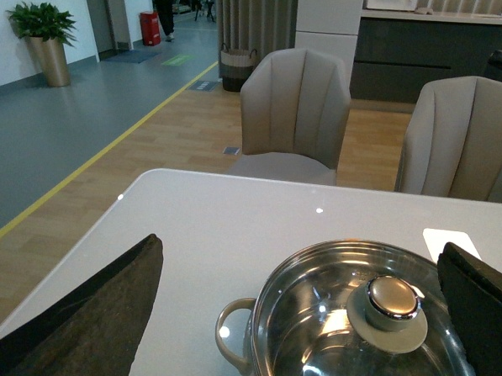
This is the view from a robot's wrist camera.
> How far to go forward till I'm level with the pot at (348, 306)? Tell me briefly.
Estimated 13 cm.
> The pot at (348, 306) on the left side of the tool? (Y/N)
N
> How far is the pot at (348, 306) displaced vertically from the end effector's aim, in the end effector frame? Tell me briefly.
About 19 cm down.
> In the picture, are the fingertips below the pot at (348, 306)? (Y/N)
N.
